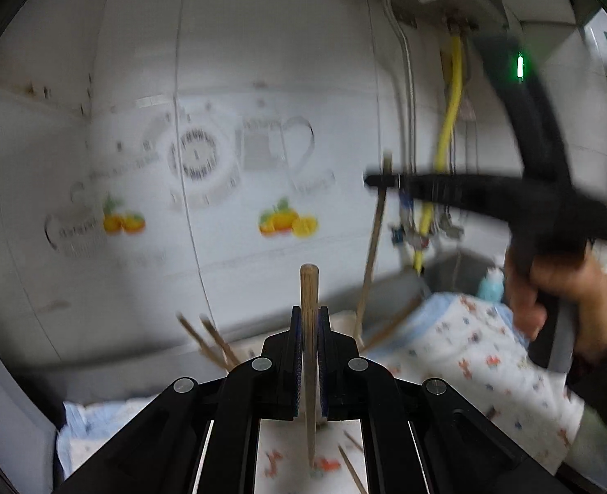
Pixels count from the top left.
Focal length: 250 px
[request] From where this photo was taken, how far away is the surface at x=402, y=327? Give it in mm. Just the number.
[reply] 521
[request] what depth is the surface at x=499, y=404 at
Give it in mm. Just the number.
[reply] 275
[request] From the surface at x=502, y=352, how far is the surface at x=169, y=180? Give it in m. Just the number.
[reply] 0.684
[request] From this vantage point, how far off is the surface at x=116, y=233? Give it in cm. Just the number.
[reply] 27.6
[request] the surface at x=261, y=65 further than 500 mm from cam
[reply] no
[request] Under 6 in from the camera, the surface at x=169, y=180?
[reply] no
